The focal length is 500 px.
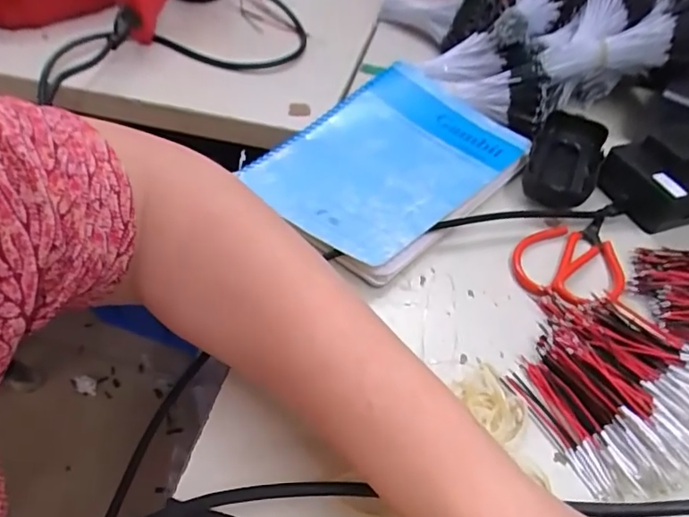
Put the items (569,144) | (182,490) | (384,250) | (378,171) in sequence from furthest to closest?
(569,144)
(378,171)
(384,250)
(182,490)

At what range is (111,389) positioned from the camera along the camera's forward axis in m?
1.029

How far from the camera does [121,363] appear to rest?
41.92 inches

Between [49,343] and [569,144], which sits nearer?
[569,144]

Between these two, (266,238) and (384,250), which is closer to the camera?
(266,238)

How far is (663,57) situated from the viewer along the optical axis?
486mm

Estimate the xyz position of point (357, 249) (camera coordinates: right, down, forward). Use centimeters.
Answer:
(0.7, -0.4, 34.6)

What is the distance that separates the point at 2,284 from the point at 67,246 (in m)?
0.028

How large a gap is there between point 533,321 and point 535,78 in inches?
9.32

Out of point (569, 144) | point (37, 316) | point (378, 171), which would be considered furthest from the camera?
point (569, 144)

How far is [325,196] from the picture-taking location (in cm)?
39.1

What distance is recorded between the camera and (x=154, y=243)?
0.225 m

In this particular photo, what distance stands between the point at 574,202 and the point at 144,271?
329mm

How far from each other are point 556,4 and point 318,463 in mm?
521

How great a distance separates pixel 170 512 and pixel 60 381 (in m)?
0.966

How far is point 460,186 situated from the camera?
416 mm

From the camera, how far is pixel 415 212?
1.269 feet

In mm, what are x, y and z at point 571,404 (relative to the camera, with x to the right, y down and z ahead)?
(131, 86, 295)

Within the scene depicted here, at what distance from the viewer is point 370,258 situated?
1.125 ft

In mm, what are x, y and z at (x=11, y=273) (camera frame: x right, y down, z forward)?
(-132, 6, 190)

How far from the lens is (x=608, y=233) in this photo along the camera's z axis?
0.416 m

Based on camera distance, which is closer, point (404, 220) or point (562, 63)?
point (404, 220)
